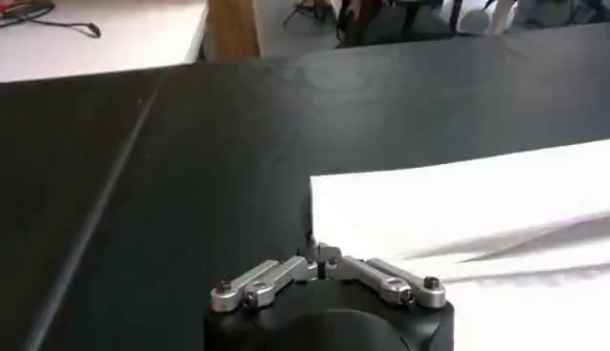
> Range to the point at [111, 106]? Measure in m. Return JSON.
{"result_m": 0.440}
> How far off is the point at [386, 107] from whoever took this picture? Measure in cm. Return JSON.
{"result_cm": 39.7}
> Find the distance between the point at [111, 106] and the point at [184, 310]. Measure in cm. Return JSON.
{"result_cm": 34.6}
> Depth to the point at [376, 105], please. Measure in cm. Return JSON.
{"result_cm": 40.2}
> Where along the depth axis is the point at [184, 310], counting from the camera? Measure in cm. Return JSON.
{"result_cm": 22.0}
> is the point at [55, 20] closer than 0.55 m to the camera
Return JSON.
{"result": false}
